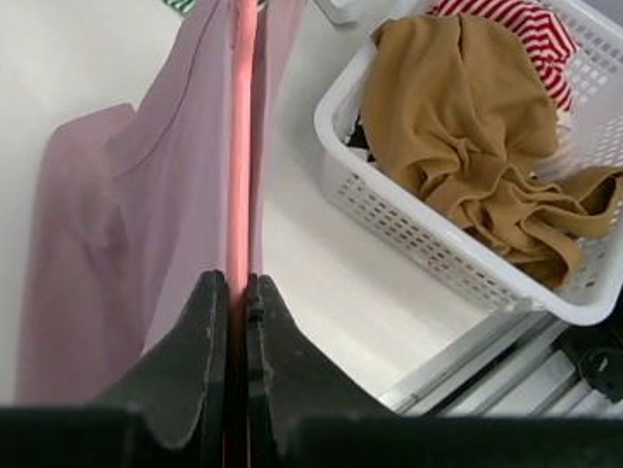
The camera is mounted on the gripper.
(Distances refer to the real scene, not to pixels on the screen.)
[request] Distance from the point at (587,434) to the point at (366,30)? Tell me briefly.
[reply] Somewhere around 72.0cm.
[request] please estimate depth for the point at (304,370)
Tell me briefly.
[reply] Maybe 8.9cm.
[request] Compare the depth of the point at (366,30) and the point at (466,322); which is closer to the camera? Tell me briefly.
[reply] The point at (466,322) is the nearer one.
